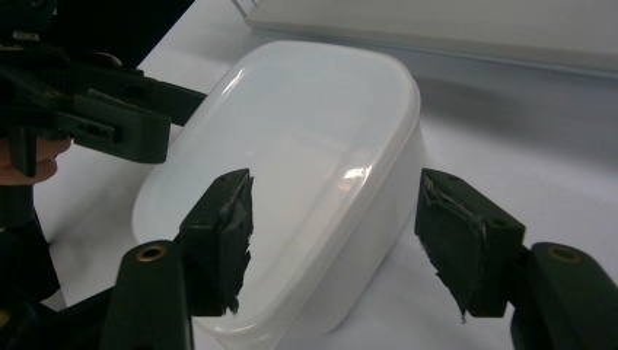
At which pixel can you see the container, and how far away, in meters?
[306,139], 0.127 meters

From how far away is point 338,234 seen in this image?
10.5 centimetres

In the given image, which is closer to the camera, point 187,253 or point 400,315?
point 187,253

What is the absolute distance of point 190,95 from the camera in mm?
195

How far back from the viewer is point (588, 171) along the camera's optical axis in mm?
134

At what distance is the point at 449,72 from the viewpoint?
18.8 cm

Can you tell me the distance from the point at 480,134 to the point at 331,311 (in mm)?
116

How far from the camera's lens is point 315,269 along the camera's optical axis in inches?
4.10

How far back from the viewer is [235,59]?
12.11 inches

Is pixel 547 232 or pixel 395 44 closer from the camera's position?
pixel 547 232

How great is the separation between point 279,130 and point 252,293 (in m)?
0.067

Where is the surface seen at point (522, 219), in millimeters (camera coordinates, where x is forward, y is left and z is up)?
(137, -93, -20)

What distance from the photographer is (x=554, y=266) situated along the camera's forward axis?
6.1 centimetres

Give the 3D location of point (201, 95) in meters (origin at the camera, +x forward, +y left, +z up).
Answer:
(0.196, 0.066, 0.049)

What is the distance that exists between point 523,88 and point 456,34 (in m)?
0.048

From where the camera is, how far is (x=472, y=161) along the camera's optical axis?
15.8 centimetres

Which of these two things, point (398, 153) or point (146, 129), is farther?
point (146, 129)

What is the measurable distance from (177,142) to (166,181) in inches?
0.95
